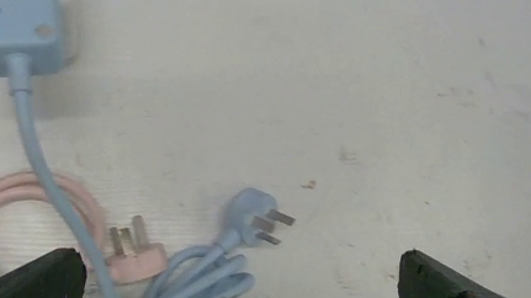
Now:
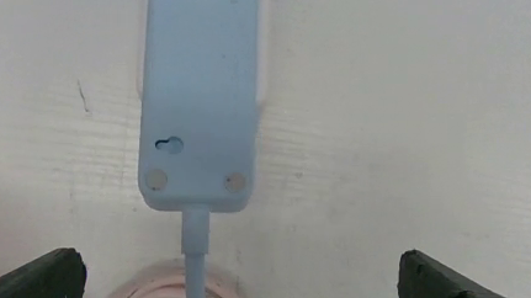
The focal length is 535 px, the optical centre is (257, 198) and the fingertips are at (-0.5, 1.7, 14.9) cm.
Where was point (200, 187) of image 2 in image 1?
[16, 36]
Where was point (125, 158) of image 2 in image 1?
out of view
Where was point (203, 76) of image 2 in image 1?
out of view
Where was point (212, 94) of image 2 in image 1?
out of view
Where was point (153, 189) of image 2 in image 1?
out of view
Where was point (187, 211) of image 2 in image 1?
[9, 61]
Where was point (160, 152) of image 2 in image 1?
out of view
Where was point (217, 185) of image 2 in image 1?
[29, 33]
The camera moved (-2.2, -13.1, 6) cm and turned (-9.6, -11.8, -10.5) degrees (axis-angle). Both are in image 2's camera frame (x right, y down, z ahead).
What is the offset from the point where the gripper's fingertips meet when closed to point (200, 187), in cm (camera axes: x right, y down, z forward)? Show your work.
In image 1: (16, 36)
Lens distortion: small
With the camera's turn undone = (16, 36) rotated by (9.6, 11.8, 10.5) degrees = (167, -86)
Parallax in y = -86 − 187 = -273 px
Pixels from centre = -86 − 198 = -284 px
Depth = (focal length × move down − pixels from centre × move ahead) ÷ parallax = (535 × (-13.1) − (-284) × 6) ÷ (-273) = (-7008.5 − (-1704)) ÷ (-273) = -5304.5 ÷ (-273) = 19.4 cm
Right of the camera = (x − centre x) × depth ÷ focal length = (200 − 257) × 19.4 ÷ 535 = -2.1 cm
Down from the camera = (y − centre y) × depth ÷ focal length = (187 − 198) × 19.4 ÷ 535 = -0.4 cm
Offset = (right, down, depth) − fingertips = (-2.1, -0.4, 19.4) − (-0.5, 1.7, 14.9) = (-1.6, -2.1, 4.5) cm
If I closed now, would that point be between the fingertips? no
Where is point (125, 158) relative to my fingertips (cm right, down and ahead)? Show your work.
In image 1: out of view, so can't triangulate
Depth ≈ 28.9 cm
Right of the camera = (x − centre x) × depth ÷ focal length = (125 − 257) × 28.9 ÷ 535 = -7.1 cm
Down from the camera = (y − centre y) × depth ÷ focal length = (158 − 198) × 28.9 ÷ 535 = -2.2 cm
Offset = (right, down, depth) − fingertips = (-7.1, -2.2, 28.9) − (-0.5, 1.7, 14.9) = (-6.6, -3.9, 14.0) cm
If I closed now, would that point be between the fingertips? no
